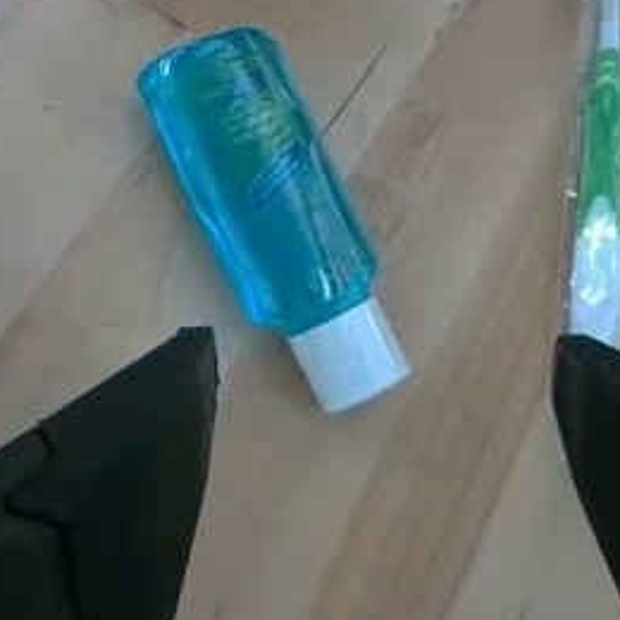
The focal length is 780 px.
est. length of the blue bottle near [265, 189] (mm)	88
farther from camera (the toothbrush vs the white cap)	toothbrush
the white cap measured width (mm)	21
